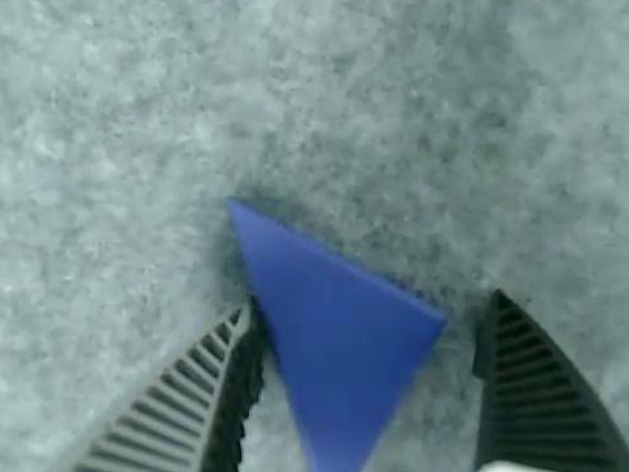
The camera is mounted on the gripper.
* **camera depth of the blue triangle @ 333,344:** 11.2 cm
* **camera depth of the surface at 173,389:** 9.7 cm
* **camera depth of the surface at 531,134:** 11.6 cm
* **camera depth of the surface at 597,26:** 11.2 cm
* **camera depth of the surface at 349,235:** 12.0 cm
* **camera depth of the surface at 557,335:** 12.6 cm
